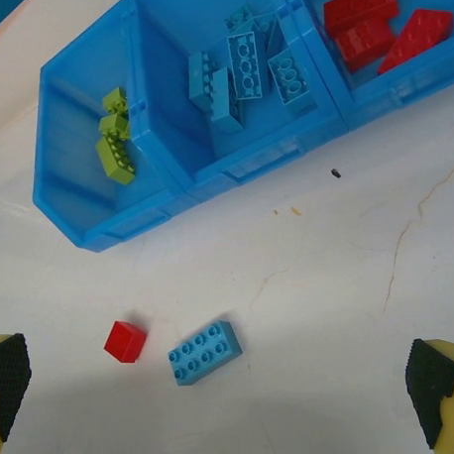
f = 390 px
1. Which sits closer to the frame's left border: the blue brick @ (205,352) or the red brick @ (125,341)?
the red brick
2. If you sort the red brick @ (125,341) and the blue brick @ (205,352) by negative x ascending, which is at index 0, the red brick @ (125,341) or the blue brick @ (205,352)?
the blue brick
